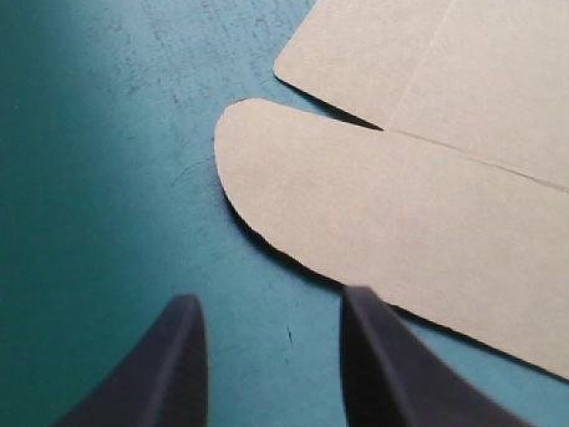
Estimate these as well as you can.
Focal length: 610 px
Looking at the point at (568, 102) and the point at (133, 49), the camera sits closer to the point at (568, 102).
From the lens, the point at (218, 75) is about 41.5 cm away.
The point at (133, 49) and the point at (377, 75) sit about 17.9 cm from each other.
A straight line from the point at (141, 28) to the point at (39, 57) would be 7.8 cm long.
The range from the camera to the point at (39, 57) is 44.5 cm.
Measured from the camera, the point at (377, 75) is 39.9 cm away.
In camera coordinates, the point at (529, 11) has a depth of 42.8 cm.
